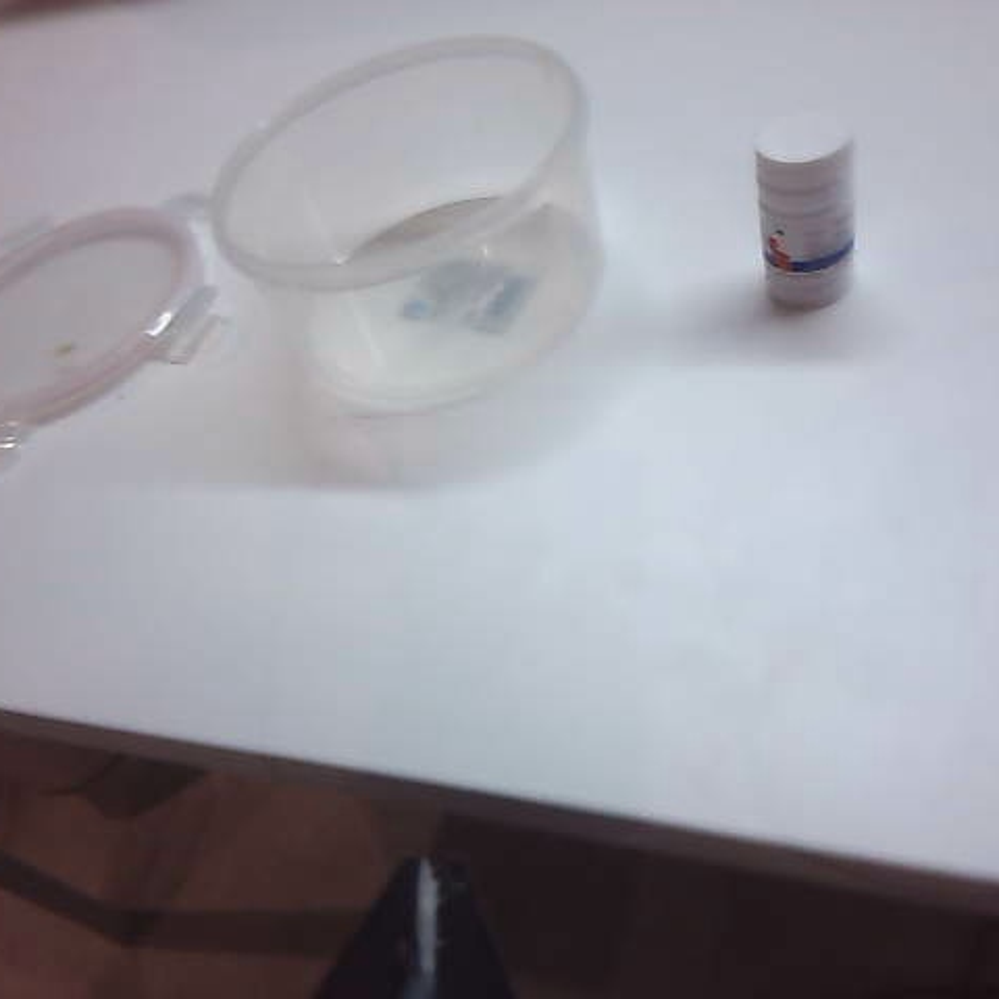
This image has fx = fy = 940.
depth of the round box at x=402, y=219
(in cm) 47.0 cm
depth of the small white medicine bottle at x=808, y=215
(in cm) 32.7 cm
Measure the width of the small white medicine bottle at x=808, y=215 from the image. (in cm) 3.2 cm
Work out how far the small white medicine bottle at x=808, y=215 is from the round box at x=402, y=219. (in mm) 216 mm
